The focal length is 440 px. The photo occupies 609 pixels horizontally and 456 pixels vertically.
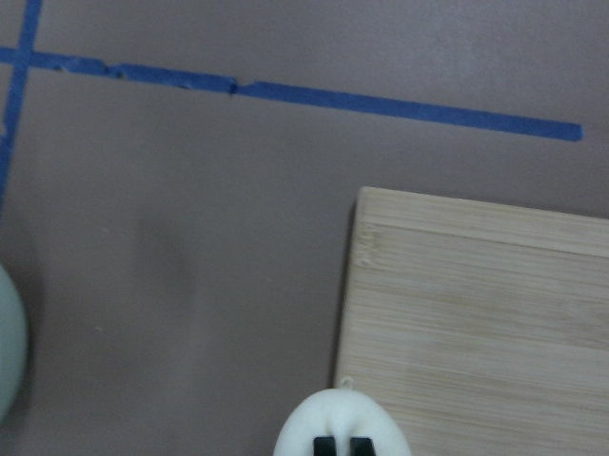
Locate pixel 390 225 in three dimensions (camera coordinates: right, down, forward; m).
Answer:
(0.044, 0.000, 0.229)

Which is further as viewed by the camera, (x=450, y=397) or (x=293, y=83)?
(x=293, y=83)

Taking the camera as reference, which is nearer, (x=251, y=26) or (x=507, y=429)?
(x=507, y=429)

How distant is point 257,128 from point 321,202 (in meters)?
0.056

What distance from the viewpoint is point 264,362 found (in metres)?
0.240

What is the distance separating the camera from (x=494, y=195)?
243 millimetres

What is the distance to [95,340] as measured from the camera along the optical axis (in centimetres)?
24.5

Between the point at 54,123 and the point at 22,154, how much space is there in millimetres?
26

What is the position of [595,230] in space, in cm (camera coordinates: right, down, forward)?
(14.9, 0.2, 22.5)

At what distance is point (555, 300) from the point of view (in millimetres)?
222

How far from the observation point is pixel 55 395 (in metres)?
0.242

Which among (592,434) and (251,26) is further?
(251,26)

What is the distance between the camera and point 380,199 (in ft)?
0.759

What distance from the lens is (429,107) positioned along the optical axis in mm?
249

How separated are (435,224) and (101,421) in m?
0.210

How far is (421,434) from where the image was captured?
21.8cm

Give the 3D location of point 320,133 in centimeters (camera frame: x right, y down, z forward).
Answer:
(0.8, -5.3, 25.1)

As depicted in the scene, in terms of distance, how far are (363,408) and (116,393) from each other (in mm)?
148

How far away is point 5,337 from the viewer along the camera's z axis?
220mm

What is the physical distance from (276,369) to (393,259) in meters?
0.087

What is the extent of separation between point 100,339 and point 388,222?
171mm
